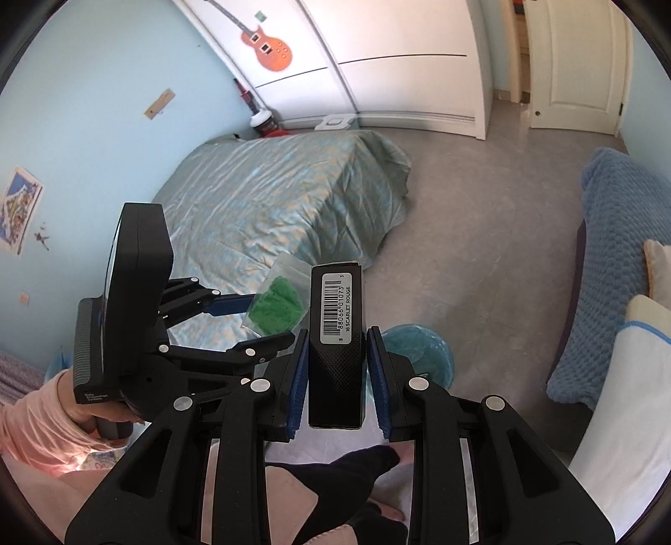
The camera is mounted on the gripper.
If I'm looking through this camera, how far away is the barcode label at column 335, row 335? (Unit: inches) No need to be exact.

4in

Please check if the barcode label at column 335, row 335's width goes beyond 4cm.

Nope

